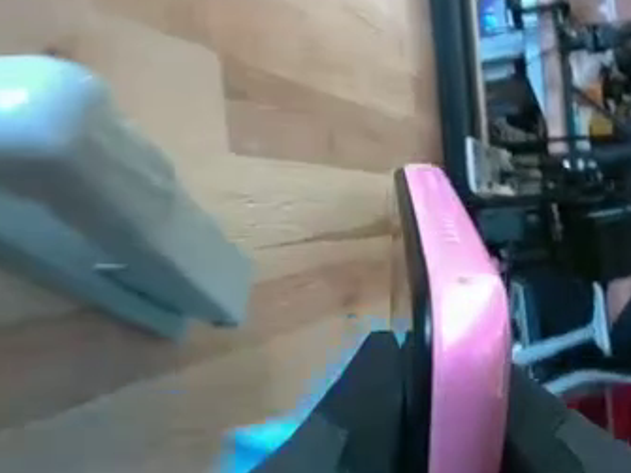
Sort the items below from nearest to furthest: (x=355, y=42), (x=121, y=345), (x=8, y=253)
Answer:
(x=8, y=253) → (x=121, y=345) → (x=355, y=42)

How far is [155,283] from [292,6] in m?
0.212

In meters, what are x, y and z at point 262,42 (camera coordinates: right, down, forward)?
(-0.026, -0.099, 0.317)

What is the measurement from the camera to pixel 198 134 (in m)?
0.267

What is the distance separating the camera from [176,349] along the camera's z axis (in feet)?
0.794

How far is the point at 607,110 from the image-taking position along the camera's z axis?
2.168m

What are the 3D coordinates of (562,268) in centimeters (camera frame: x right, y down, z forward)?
(21.7, 2.8, 52.1)

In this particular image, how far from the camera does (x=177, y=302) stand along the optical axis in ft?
0.688

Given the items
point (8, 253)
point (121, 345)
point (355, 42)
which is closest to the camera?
point (8, 253)

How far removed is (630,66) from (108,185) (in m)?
2.407

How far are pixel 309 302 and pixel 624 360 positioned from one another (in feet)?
7.111

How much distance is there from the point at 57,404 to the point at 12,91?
0.332 ft

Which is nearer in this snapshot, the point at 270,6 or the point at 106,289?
the point at 106,289

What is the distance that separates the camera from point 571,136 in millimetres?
1944

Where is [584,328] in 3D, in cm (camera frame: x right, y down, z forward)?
(100.1, 34.3, 218.5)

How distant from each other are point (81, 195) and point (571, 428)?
12.8cm

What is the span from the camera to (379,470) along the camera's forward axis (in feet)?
0.199

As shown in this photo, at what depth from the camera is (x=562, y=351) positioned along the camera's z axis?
2181mm

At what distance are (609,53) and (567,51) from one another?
0.808 feet

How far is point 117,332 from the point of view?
0.218 m

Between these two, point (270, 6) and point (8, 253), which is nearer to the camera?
point (8, 253)

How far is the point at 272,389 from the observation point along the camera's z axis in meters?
0.298
